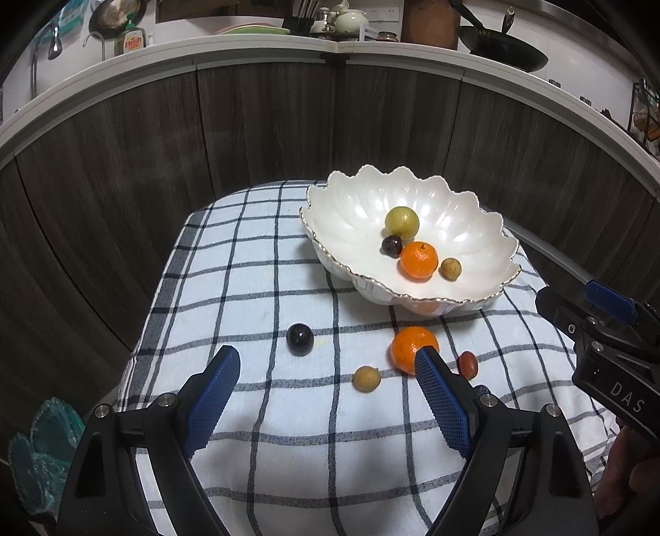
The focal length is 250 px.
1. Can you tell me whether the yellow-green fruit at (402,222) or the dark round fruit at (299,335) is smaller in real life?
The dark round fruit
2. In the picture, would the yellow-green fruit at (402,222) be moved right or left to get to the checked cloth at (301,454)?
Left
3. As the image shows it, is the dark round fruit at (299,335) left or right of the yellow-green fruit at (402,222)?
Left
